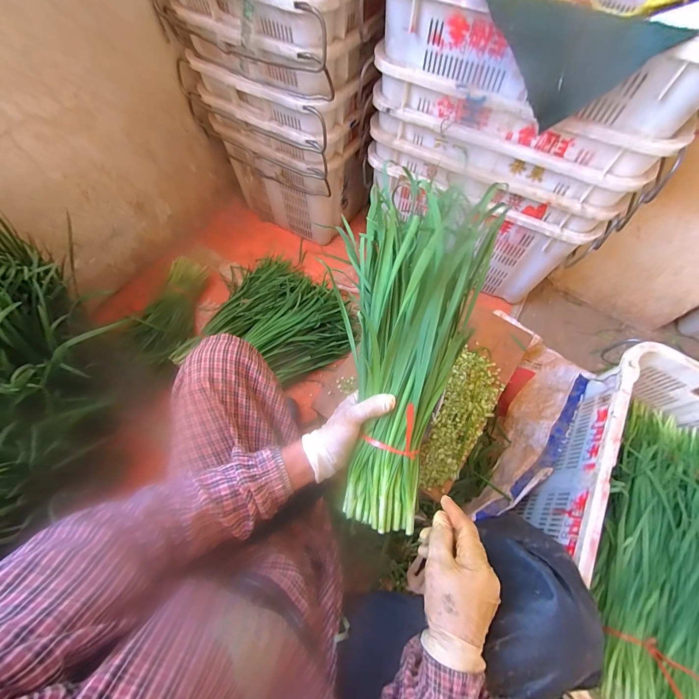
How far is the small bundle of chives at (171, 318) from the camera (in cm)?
96.9
